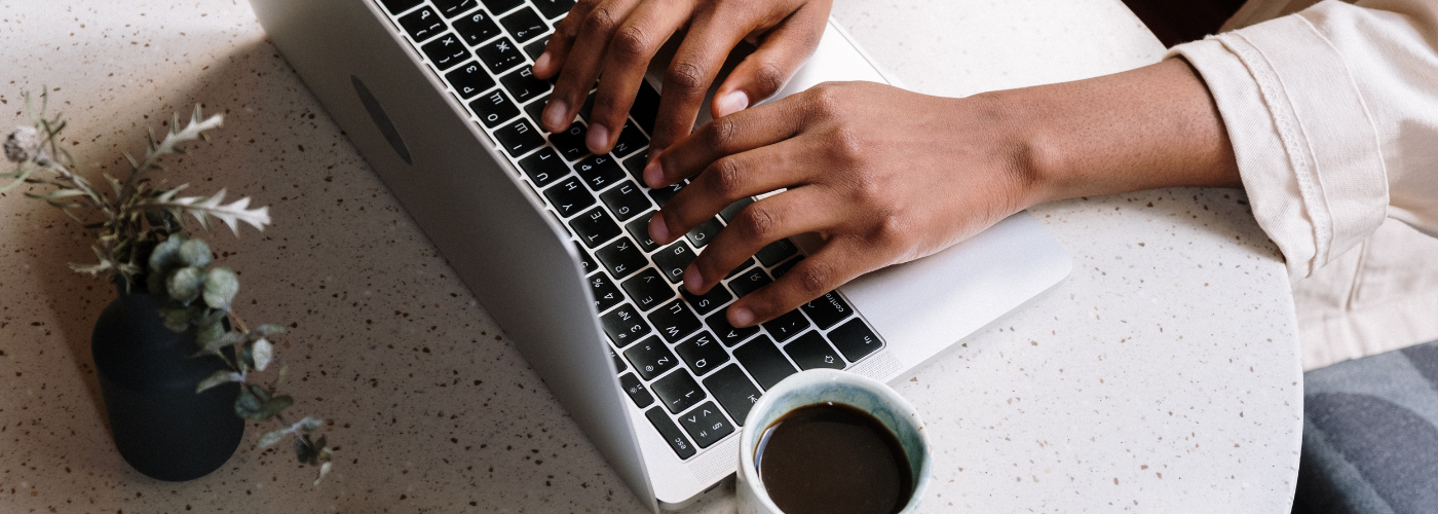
From the camera, how far is the black vase at (x=161, y=394)? Use centimeters.
Answer:
45.1 centimeters
In the actual world, the spot at pixel (x=1065, y=417) is how far from the shirt cuff at (x=1297, y=137)? Use centimeters.
Answer:
20.4 centimeters
Distance of the shirt cuff from the lens? Use centimeters.
Answer:
59.0 centimeters
Where along the depth axis is the spot at pixel (x=1065, y=417), counting from the camera? Use centimeters.
Answer:
54.7 centimeters
What's the depth to the spot at pixel (x=1127, y=162)? Use centimeters.
Answer:
61.0 centimeters
Could you estimate how far the spot at pixel (x=1067, y=153) is from the camera? Use centimeters.
Answer:
60.5 centimeters
camera to the spot at pixel (x=123, y=61) distance pls
Use centimeters.
Answer:
62.5 centimeters
